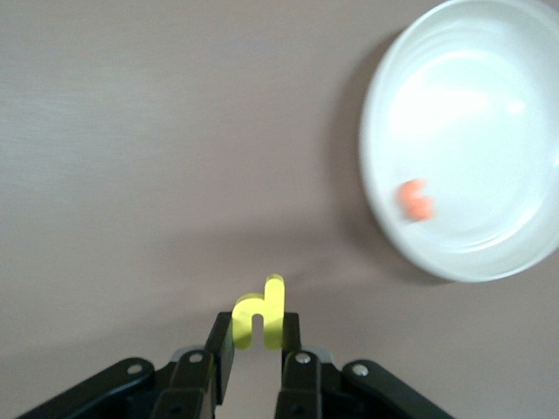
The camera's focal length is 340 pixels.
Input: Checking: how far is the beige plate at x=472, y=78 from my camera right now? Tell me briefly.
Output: It's about 0.252 m away.
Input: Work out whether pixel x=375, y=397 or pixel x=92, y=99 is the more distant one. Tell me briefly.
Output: Pixel x=92, y=99 is deeper.
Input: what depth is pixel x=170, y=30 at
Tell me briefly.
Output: Approximately 0.209 m.
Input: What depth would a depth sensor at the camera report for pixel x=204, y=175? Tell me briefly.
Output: Somewhere near 0.220 m.
